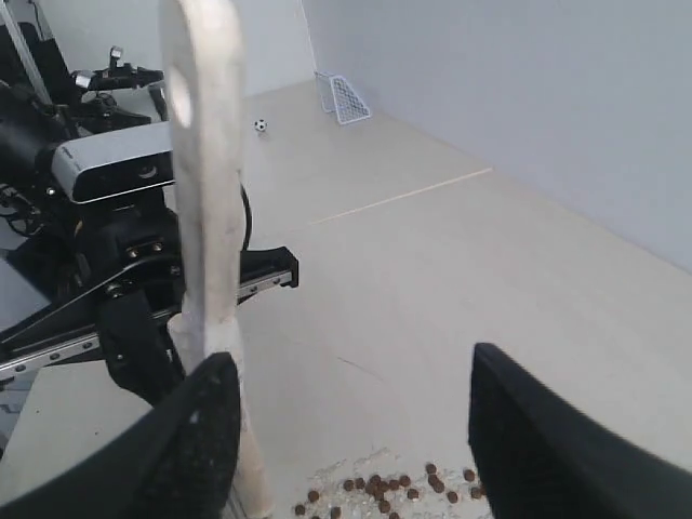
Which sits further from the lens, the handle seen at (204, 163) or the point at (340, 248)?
the point at (340, 248)
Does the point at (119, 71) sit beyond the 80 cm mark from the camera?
yep
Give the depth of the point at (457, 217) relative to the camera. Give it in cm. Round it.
approximately 74 cm
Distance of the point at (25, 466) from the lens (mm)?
approximately 494 mm
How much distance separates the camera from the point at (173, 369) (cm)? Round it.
approximately 24 cm
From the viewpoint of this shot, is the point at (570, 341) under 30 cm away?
nope
